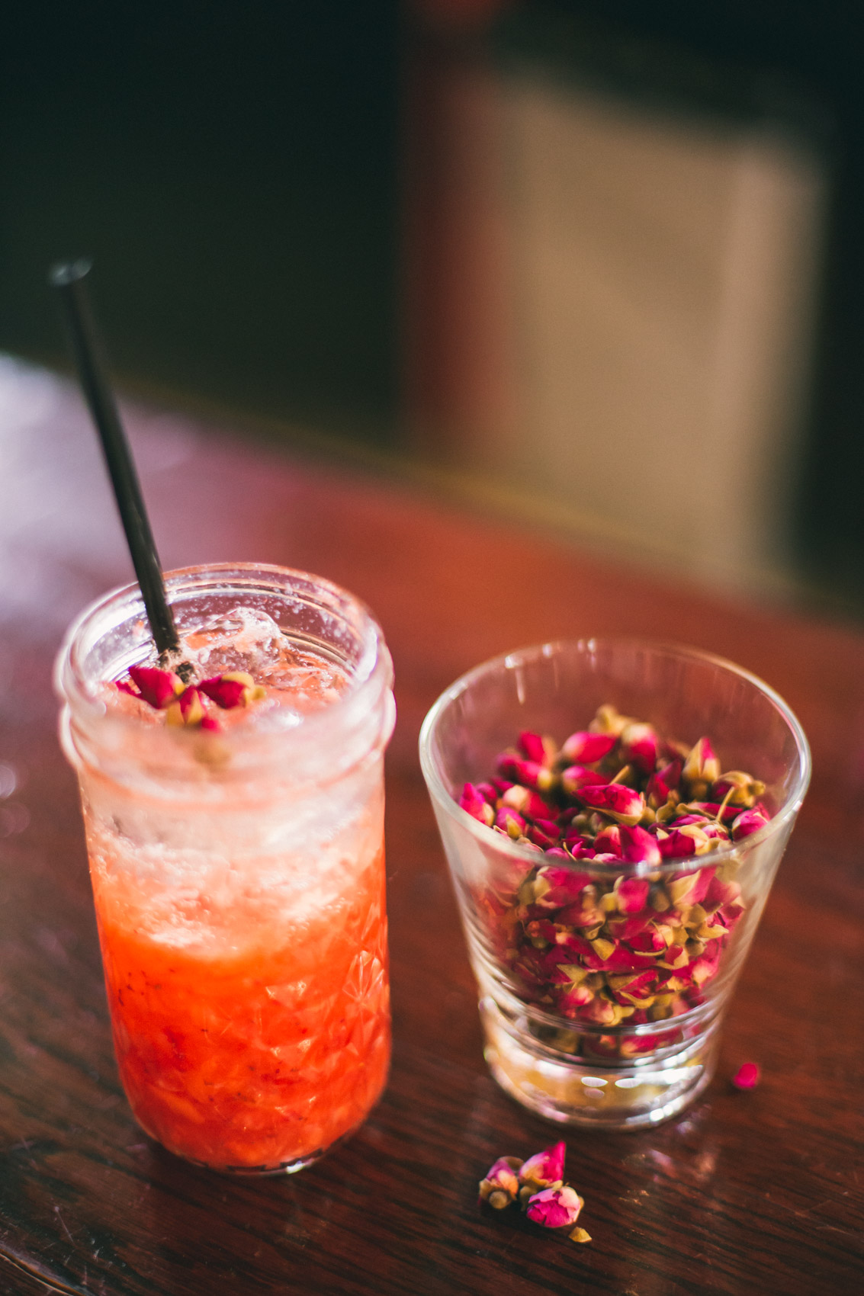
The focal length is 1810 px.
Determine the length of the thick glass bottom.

That's around 5.2 cm.

